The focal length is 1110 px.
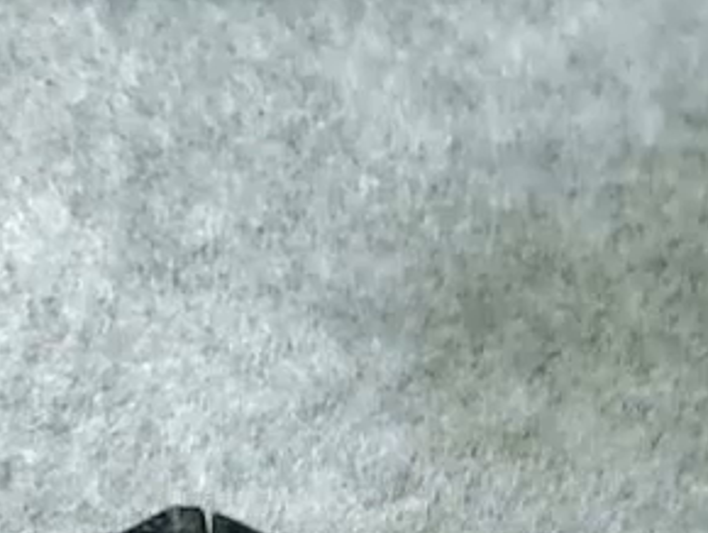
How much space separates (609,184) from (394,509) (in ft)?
0.19

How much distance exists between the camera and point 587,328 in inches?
6.55

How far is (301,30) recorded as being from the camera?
15.4 cm

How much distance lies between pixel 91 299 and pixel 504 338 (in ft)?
0.20

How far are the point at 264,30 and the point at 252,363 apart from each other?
0.05m

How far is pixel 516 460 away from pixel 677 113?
55 millimetres

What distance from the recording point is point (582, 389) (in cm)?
16.8

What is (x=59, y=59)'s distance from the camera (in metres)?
0.15

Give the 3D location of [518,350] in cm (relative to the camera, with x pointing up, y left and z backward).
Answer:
(-1.3, -2.4, -16.7)

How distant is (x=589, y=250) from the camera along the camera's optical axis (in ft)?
0.54

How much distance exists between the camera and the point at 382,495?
6.70 inches

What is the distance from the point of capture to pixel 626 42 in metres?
0.16

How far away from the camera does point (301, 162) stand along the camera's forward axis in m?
0.16

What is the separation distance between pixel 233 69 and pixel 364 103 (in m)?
0.02

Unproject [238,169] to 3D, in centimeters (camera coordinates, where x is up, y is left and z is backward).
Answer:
(1.4, 1.6, -15.8)

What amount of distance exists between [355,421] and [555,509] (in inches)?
1.34

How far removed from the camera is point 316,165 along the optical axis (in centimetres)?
15.8

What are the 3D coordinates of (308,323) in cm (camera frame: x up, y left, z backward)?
(-0.8, 0.7, -16.3)
